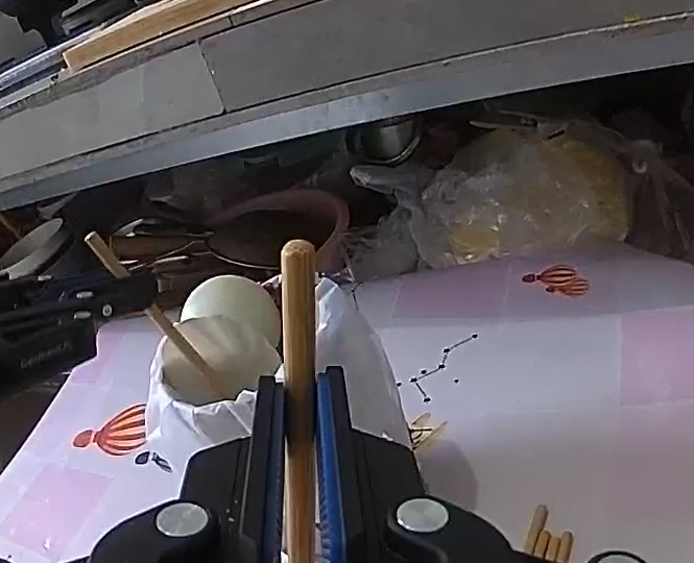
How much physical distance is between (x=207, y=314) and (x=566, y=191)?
0.371 metres

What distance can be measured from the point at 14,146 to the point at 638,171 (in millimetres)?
613

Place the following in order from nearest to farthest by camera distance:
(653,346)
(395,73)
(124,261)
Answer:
(395,73), (653,346), (124,261)

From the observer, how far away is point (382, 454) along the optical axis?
0.101 m

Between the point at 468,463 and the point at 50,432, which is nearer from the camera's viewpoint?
the point at 468,463

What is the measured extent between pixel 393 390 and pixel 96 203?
992 millimetres

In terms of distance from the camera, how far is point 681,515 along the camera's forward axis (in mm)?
327

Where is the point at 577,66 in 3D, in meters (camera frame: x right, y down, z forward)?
(0.154, -0.139, 0.387)

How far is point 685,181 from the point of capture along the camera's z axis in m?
0.606

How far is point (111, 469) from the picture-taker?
0.528 m

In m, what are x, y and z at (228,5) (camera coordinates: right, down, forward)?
(-0.079, -0.187, 0.402)

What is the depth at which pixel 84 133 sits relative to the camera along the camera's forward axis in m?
0.490

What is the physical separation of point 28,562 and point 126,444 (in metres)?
0.145

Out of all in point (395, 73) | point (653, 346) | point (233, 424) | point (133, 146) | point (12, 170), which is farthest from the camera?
point (12, 170)

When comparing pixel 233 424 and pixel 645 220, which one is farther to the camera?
pixel 645 220

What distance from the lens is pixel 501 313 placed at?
532mm

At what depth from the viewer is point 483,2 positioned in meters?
0.344

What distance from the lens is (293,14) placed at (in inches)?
15.04

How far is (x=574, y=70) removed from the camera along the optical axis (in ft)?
1.290

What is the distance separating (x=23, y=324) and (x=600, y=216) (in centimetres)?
50.6

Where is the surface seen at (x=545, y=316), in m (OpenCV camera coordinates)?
(0.163, 0.030, 0.509)

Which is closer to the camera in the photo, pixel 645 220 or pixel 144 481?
pixel 144 481

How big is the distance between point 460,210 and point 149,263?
1.471 ft
